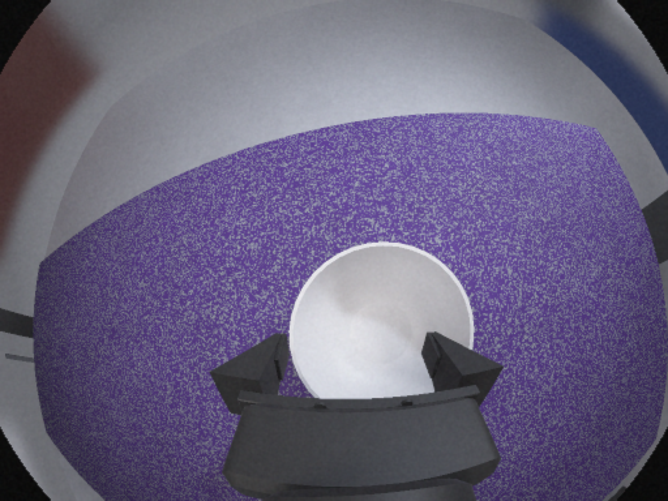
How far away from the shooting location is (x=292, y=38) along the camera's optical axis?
1.71 metres

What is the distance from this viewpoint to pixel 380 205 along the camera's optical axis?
23.9cm

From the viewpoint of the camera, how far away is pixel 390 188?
0.24m

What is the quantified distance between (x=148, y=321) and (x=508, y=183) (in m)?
0.50

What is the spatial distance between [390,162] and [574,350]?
320mm

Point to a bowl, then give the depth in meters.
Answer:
(375, 321), 0.199 meters

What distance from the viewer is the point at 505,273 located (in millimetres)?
195

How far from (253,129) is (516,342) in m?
1.48

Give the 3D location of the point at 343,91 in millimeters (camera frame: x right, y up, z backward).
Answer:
(60, 974, -1217)

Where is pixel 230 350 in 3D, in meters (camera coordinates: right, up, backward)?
(-0.108, -0.104, -0.213)

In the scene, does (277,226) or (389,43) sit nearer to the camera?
(277,226)

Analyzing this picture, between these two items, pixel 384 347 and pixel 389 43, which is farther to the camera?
pixel 389 43

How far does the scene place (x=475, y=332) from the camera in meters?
0.18

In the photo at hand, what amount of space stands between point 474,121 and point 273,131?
3.853 ft

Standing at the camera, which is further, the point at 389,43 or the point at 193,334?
the point at 389,43

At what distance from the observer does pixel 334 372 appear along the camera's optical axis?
0.18 metres

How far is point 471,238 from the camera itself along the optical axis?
213mm

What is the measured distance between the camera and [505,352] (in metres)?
0.17
